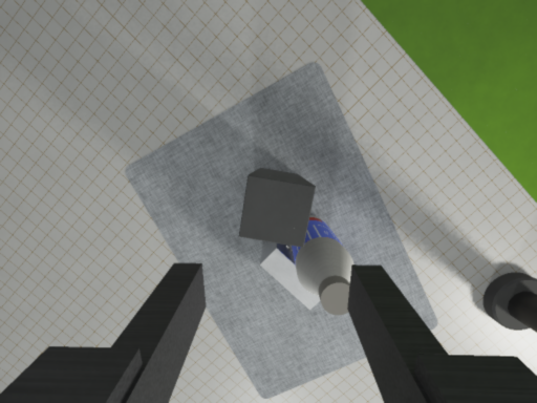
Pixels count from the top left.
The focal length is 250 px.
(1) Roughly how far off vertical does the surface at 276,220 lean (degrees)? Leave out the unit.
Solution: 90
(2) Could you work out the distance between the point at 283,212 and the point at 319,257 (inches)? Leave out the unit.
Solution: 3
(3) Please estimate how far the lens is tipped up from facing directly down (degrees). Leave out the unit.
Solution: 10
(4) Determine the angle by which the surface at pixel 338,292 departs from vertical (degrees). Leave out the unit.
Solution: 90
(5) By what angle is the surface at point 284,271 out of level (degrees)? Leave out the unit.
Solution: 0
